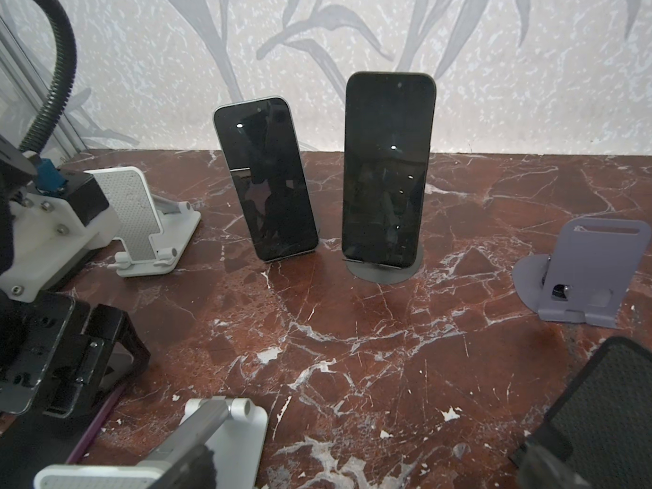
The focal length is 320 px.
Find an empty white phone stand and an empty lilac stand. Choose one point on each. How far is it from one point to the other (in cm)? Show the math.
Empty white phone stand: at (236, 435), depth ~ 22.7 cm
Empty lilac stand: at (594, 273), depth ~ 24.7 cm
Offset in the image plane ~ 29.0 cm
Depth offset = 24.7 - 22.7 = 2.0 cm
Straight-line distance = sqrt(offset in the image plane**2 + depth offset**2) = sqrt(29.0**2 + 2.0**2) = 29.1 cm
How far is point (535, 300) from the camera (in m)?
0.296
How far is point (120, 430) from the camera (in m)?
0.246
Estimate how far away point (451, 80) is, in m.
0.474
